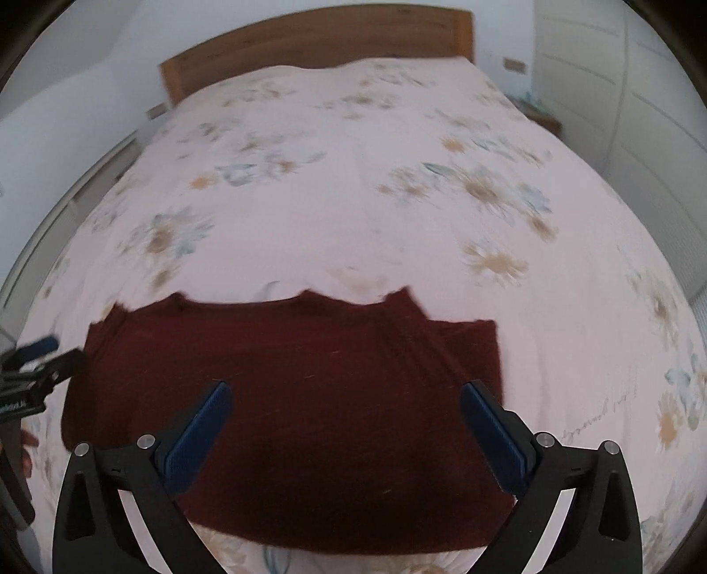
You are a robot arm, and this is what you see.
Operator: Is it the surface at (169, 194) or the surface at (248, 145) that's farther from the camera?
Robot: surface at (248, 145)
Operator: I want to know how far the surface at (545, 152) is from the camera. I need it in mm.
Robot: 487
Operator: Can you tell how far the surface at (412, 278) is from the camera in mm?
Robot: 293
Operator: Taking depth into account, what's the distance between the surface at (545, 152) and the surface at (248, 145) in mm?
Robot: 782
